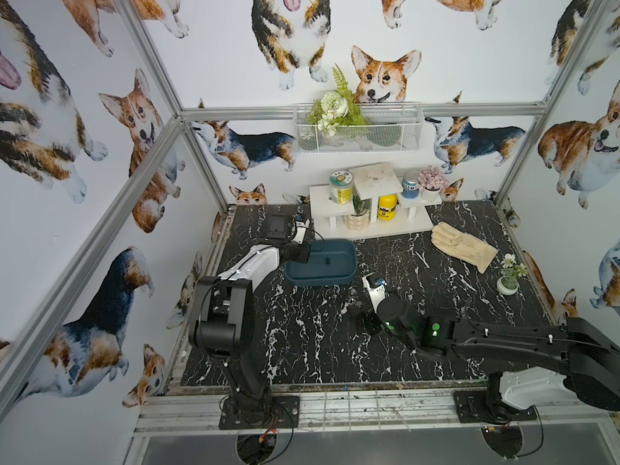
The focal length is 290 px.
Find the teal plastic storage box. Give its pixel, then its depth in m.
(334, 262), 1.054 m
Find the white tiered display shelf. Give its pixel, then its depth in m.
(378, 205), 1.098 m
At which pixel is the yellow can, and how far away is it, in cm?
(388, 204), 109.5 cm
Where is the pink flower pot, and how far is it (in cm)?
(430, 182), 94.6 cm
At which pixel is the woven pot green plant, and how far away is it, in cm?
(359, 220), 108.1 cm
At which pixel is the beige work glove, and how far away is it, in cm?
(472, 250), 108.4 cm
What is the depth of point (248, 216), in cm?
121.0
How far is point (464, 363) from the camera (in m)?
0.837
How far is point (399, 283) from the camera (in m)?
1.002
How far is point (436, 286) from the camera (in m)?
0.995
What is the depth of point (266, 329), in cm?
89.9
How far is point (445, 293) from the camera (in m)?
0.972
